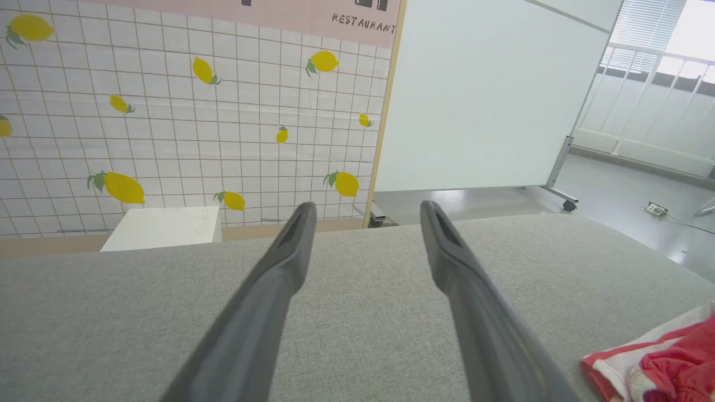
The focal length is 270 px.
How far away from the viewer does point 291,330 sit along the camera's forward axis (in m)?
0.22

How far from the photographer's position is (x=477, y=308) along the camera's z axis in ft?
0.24

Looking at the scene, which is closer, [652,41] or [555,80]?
[555,80]

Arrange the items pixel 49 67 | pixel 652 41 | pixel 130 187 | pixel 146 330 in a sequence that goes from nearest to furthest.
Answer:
1. pixel 146 330
2. pixel 49 67
3. pixel 130 187
4. pixel 652 41

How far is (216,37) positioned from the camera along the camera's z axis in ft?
2.00

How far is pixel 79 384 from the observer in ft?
0.53

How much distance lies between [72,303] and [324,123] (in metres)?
0.64

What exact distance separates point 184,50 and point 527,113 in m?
1.37

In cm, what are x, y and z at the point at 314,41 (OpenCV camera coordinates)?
(-10.0, -36.9, 67.8)

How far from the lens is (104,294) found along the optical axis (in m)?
0.23

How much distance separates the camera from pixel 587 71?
1.31 m

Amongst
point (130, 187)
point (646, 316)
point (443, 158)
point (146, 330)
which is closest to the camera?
point (146, 330)

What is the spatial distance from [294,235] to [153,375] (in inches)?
7.13

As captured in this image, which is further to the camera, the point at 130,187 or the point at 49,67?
the point at 130,187

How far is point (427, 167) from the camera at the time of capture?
120.0cm

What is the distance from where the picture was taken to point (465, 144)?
4.007 ft

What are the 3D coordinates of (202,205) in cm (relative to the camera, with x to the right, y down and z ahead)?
(-42.7, 4.2, 76.8)

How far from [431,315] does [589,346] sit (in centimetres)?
14.6

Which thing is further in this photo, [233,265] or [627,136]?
[627,136]

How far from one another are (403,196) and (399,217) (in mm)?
138

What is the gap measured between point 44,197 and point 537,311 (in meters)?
1.01

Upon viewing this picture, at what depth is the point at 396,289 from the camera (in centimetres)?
27.8

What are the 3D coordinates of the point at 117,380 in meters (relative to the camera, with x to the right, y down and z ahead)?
(-0.154, 0.123, 0.169)
